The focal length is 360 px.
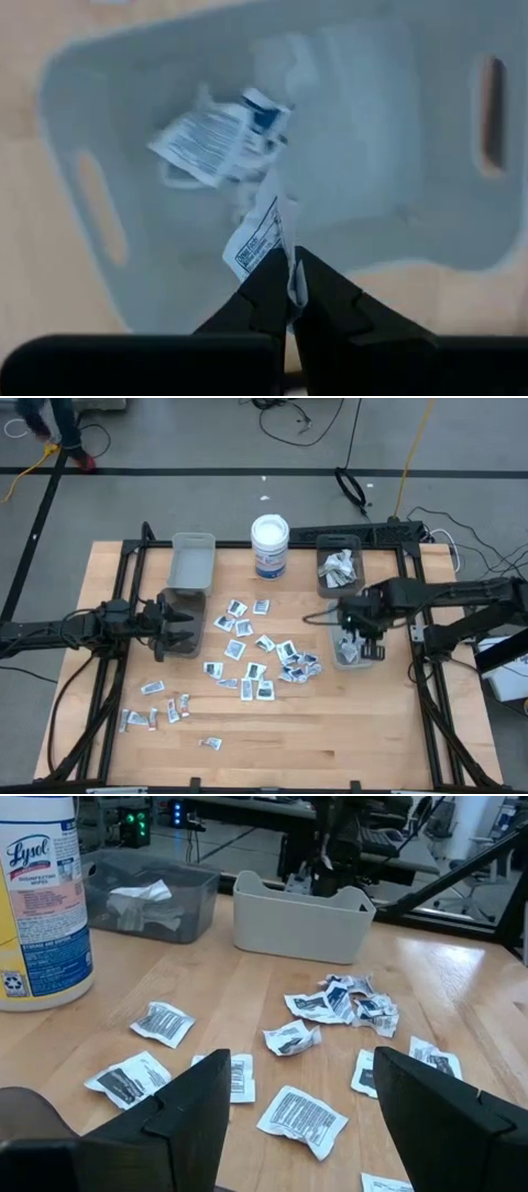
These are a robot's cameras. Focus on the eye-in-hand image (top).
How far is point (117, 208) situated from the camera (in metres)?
0.226

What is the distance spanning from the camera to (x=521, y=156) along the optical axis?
0.197 meters

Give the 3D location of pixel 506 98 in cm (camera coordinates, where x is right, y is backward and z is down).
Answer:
(14.3, -21.4, -5.9)

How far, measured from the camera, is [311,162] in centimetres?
22.6

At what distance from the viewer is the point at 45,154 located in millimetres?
210

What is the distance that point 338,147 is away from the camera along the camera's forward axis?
22.5 centimetres

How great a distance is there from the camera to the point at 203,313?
0.843 ft

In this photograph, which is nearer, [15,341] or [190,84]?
[190,84]

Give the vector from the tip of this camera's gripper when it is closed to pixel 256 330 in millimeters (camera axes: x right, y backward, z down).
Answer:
(-7, 51, 3)

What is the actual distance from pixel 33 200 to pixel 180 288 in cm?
11.1

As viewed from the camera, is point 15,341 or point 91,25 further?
point 15,341

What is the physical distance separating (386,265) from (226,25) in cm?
19.0

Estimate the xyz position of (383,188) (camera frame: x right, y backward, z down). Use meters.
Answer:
(0.078, -0.237, -0.006)

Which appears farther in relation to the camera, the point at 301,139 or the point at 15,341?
the point at 15,341

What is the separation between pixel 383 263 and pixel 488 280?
87 millimetres

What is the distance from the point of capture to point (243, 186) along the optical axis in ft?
0.732

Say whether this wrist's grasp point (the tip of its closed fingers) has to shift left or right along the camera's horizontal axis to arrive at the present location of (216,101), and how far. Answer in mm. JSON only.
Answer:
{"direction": "left", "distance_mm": 35}

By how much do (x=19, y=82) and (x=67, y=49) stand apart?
0.034 meters

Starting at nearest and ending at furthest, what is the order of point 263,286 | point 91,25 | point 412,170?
point 263,286, point 91,25, point 412,170

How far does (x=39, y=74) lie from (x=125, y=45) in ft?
0.170

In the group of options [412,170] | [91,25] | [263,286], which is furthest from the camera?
[412,170]

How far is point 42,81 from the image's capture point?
0.648ft

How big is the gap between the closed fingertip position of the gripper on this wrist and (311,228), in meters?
0.134

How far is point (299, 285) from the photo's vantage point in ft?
0.277

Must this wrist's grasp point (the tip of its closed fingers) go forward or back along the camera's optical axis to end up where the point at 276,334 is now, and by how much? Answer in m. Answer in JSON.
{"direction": "back", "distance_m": 0.052}

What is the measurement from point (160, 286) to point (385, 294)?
0.535 feet

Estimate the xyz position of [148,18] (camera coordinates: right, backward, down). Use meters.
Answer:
(-0.063, -0.193, -0.099)
